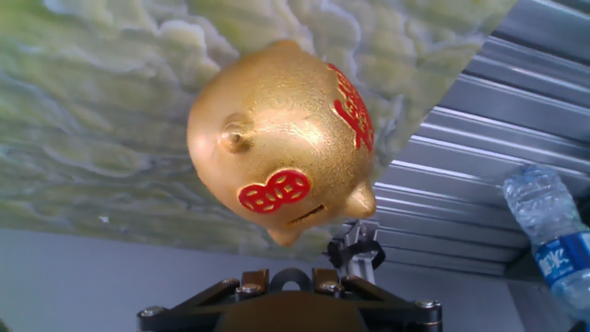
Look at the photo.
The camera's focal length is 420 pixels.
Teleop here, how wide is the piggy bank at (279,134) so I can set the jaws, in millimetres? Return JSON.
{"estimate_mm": 128}

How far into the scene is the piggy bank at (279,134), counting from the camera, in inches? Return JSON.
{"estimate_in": 10.0}

